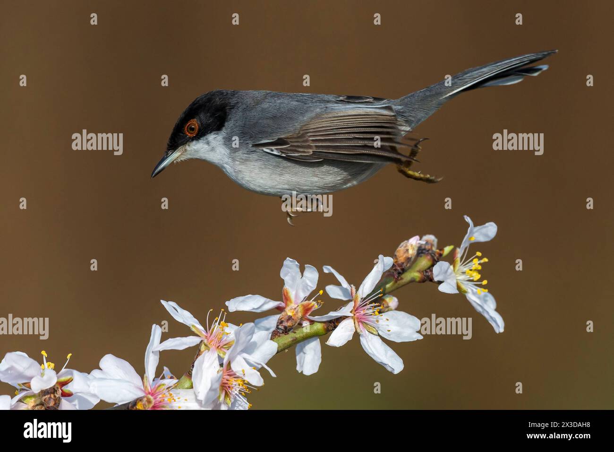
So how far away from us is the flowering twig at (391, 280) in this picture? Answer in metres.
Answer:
~0.225 metres
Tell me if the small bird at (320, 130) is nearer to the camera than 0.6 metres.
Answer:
yep
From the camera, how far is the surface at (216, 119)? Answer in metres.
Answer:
~0.294 metres
